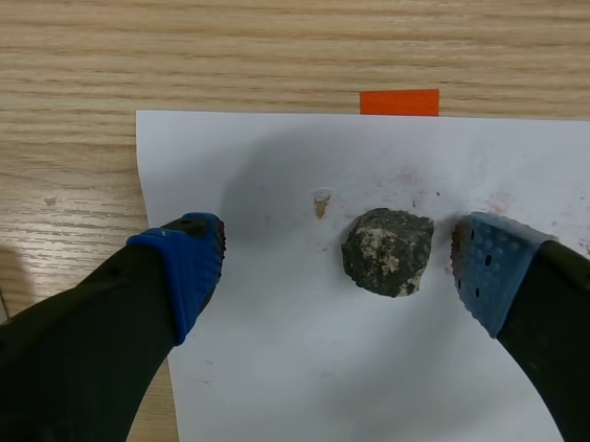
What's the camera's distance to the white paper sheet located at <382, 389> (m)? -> 0.141 m, roughly.
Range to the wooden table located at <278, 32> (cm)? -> The depth is 10.2 cm.
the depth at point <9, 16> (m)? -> About 0.105 m.
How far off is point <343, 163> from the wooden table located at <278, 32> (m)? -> It's about 0.037 m.
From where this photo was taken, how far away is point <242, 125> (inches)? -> 4.4 in.
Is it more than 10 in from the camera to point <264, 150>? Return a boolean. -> false
